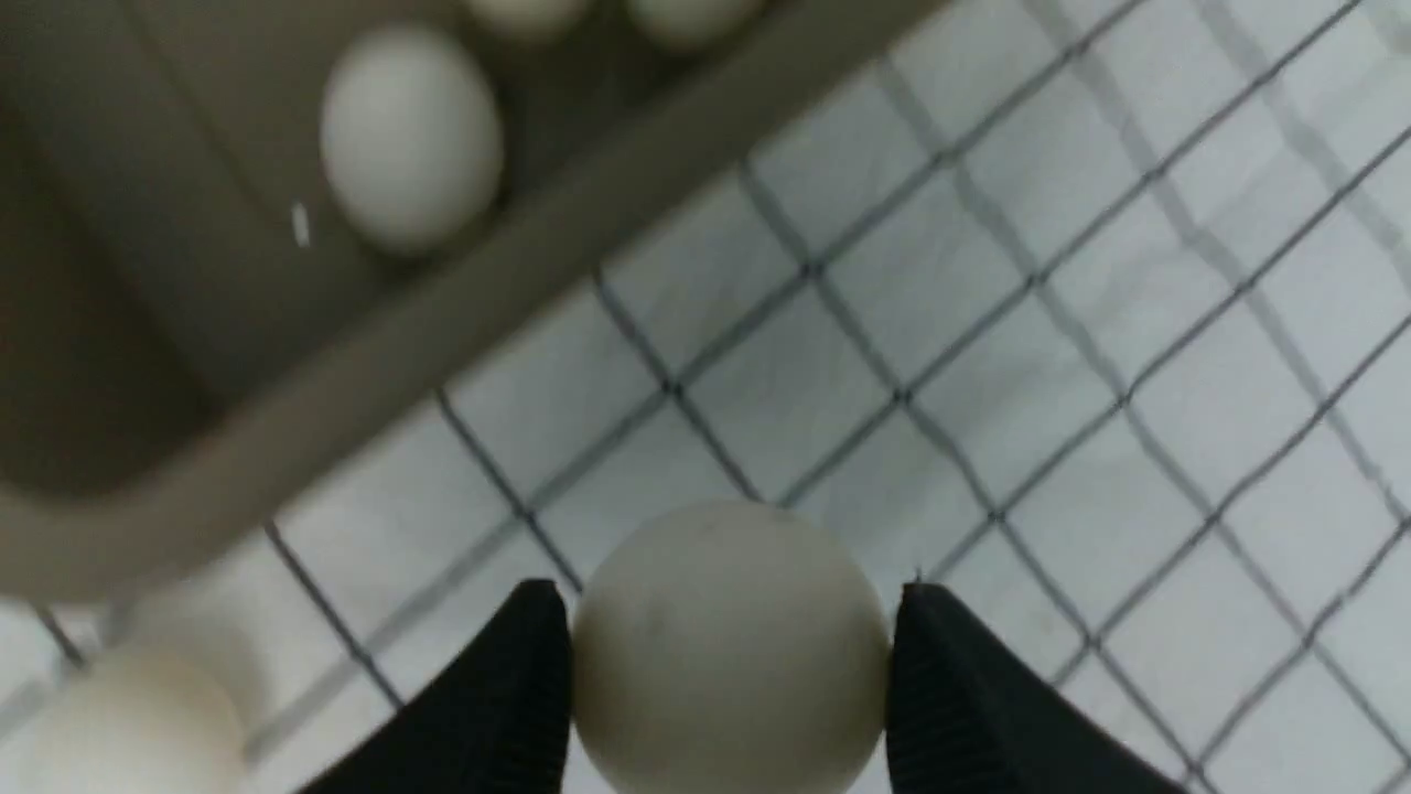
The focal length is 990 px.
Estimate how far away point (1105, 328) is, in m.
0.252
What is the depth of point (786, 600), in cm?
11.5
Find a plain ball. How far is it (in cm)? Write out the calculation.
Location: (413, 136)
Opposite edges: (324, 163), (497, 114)
Apparent size = sqrt((497 - 324)^2 + (163 - 114)^2) = 180 px
Real size: about 3.6 cm
Depth = focal length * real size / apparent size = 990 * 3.6 / 180 = 19.8 cm
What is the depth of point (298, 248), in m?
0.213
